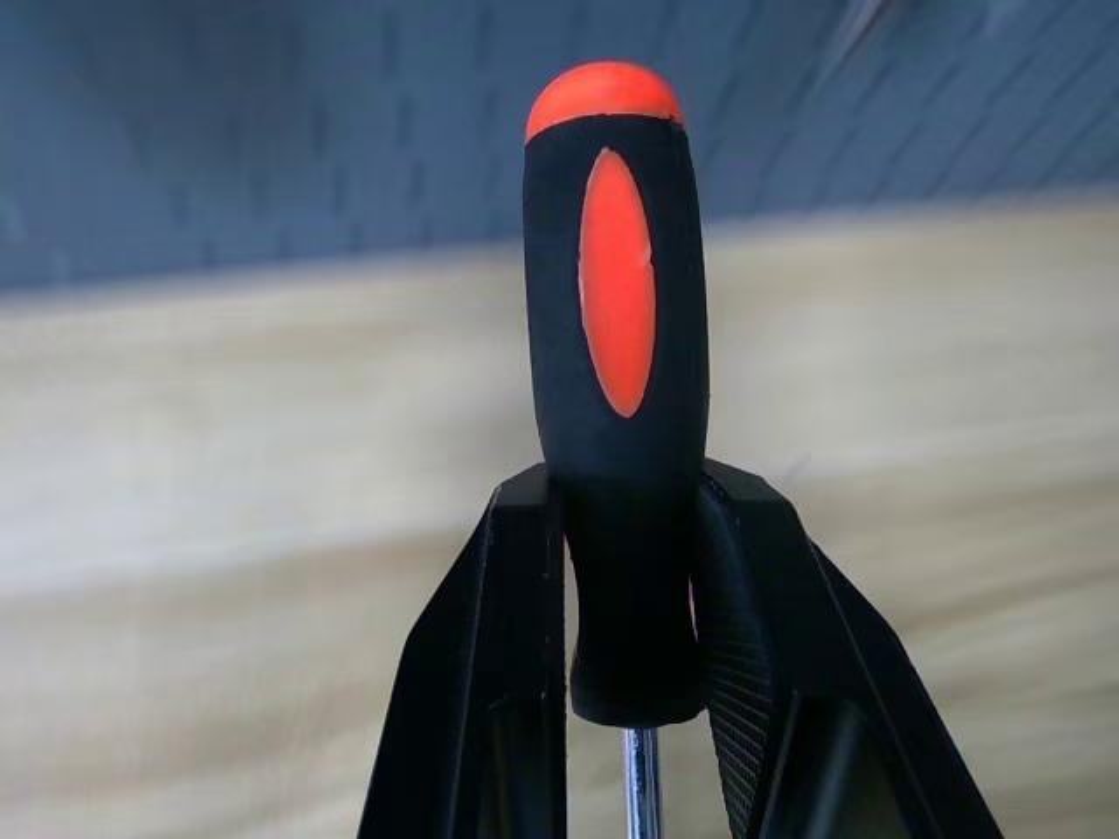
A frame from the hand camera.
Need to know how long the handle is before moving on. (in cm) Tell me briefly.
8.8 centimetres or so.
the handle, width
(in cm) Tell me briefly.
About 2.2 centimetres across.
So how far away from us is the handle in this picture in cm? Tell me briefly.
Maybe 8.6 centimetres.
